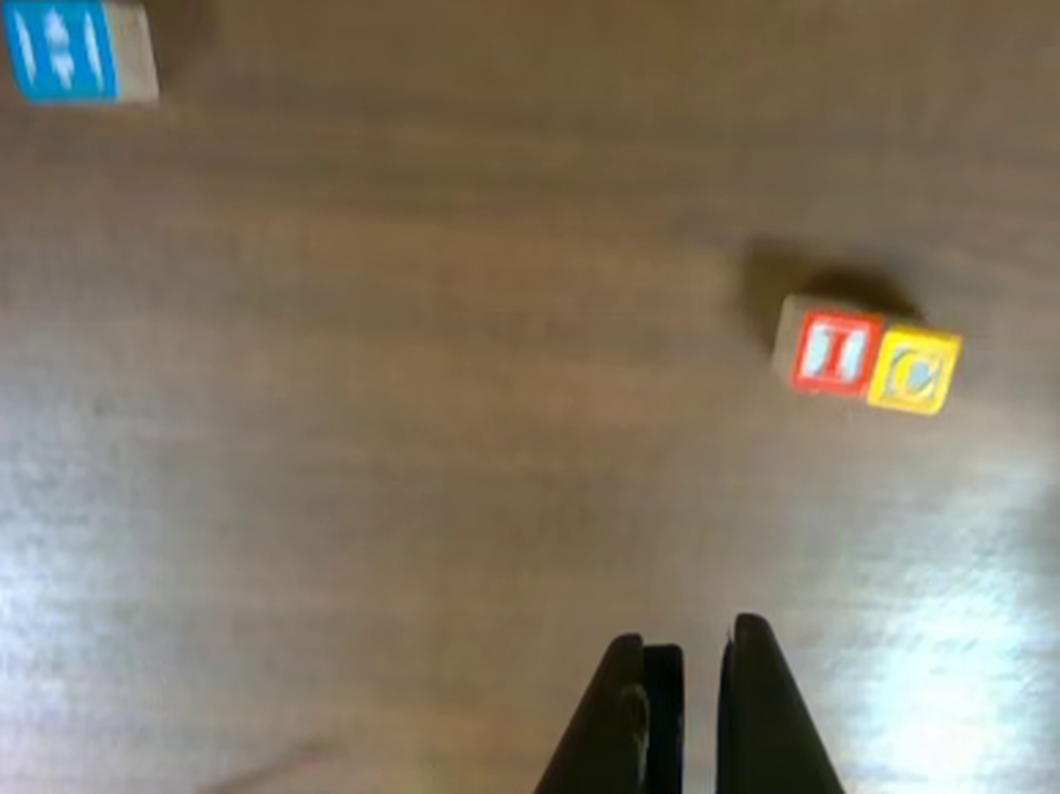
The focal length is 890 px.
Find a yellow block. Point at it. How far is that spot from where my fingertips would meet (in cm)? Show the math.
Where the fingertips would meet: at (657, 680), depth: about 9.5 cm
Yellow block: at (918, 351), depth: about 33.6 cm
Forward = object depth - fingertip depth = 33.6 - 9.5 = 24.1 cm
Right of the fingertips: about 9.6 cm
Down from the fingertips: about -3.9 cm
Straight-line distance = sqrt(forward^2 + right^2 + down^2) = sqrt(24.1^2 + 9.6^2 + (-3.9)^2) = 26.2 cm
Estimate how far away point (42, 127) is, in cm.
30.9
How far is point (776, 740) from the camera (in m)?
0.070
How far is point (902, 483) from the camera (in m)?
0.387
